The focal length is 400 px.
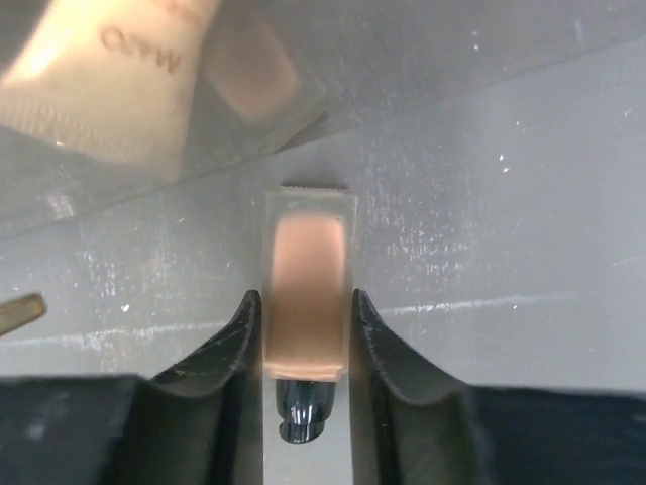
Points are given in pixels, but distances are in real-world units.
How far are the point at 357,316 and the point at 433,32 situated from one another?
117mm

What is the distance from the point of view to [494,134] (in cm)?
16.1

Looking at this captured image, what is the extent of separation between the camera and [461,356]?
0.174m

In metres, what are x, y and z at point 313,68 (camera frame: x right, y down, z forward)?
(-0.004, -0.070, 0.156)

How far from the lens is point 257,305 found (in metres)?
0.125

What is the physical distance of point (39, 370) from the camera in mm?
172

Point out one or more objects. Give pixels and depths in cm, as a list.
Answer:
- black cap [304,405]: 14.5 cm

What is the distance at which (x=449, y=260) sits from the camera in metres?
0.168

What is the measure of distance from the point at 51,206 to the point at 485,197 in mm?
180

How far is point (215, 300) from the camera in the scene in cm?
16.9

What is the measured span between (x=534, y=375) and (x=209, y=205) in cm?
16.1

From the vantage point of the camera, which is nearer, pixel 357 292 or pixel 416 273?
pixel 357 292

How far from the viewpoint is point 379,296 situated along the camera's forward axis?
0.557 feet

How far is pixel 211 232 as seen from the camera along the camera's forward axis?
0.165 metres

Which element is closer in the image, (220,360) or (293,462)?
(220,360)

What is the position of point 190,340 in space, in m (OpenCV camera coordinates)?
(-0.058, 0.041, 0.171)
